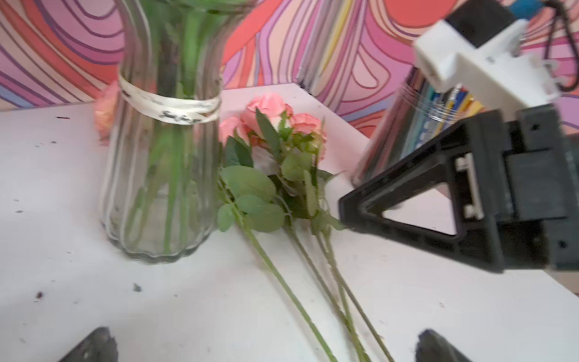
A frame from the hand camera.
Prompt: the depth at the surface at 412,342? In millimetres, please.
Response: 302mm

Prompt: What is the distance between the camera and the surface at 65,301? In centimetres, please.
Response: 21.7cm

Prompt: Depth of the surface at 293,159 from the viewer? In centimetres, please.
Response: 34.1cm

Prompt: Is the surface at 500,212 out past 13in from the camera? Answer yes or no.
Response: no

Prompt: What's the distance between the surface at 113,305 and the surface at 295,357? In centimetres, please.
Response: 15.1cm

